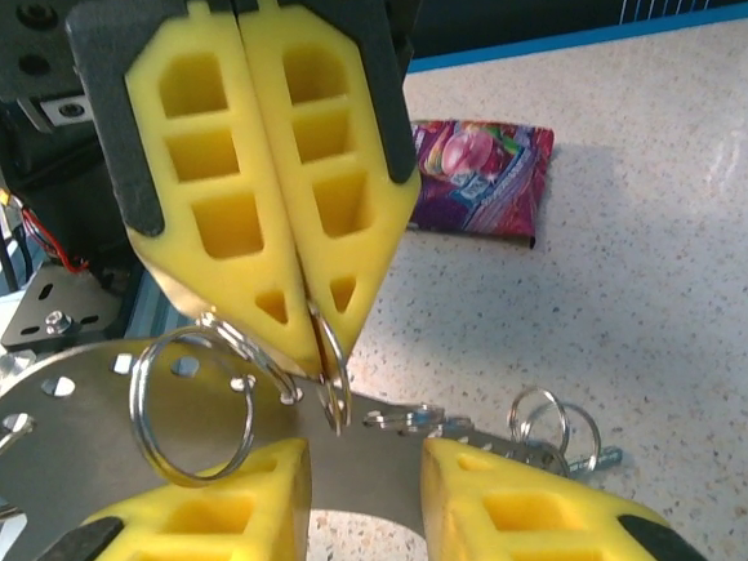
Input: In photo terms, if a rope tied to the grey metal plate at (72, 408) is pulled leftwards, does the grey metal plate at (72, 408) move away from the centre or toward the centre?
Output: away from the centre
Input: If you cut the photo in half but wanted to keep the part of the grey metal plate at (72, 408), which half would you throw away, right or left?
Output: right
